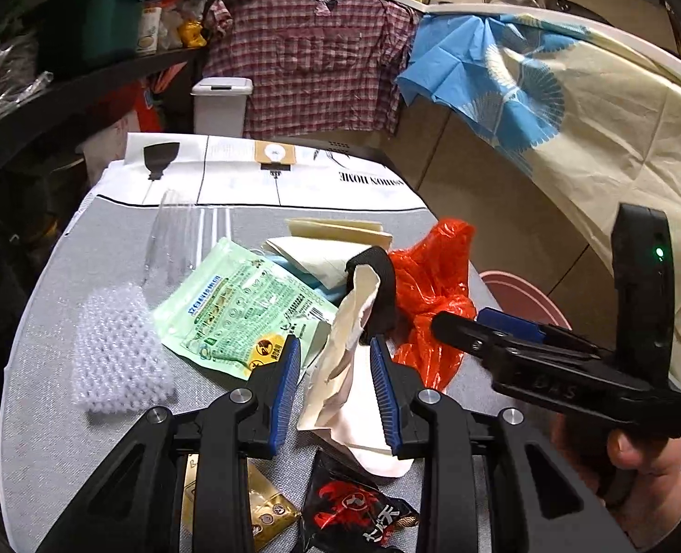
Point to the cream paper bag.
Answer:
(336, 363)

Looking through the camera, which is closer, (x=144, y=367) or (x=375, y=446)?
(x=144, y=367)

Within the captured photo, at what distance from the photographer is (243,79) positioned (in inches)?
30.49

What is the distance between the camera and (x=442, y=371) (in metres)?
0.172

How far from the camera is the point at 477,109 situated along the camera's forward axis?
1.885 ft

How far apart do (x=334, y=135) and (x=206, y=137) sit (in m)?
0.951

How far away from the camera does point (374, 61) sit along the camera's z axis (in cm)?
86.0

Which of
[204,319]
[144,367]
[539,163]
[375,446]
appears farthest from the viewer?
[539,163]

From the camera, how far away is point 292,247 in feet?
0.702

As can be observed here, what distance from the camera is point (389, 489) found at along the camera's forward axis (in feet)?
0.449

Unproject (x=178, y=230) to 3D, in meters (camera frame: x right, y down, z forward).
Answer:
(-0.158, -0.045, 0.242)

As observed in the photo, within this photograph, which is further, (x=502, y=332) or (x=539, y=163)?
(x=539, y=163)

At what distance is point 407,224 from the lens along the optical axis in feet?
1.130

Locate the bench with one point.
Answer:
[51,303]

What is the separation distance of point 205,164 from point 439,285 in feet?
1.029

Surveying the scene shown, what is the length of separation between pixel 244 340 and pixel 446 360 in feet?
0.424

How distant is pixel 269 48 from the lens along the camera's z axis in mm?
759

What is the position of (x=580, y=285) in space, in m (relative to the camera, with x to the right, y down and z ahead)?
(0.468, 0.020, 0.406)

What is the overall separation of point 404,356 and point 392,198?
258mm
